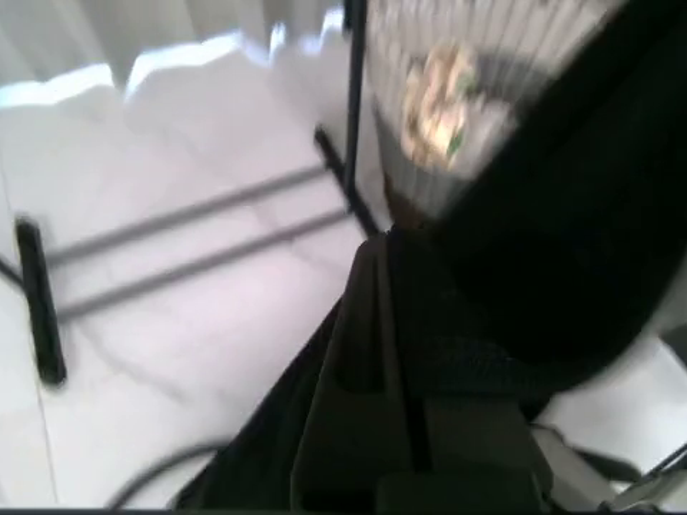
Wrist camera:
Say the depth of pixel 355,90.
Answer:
873 mm
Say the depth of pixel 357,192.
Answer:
1137 mm
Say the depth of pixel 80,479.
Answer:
836 mm
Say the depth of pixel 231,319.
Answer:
997 mm
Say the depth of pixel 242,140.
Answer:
1235 mm
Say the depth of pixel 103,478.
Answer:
839 mm
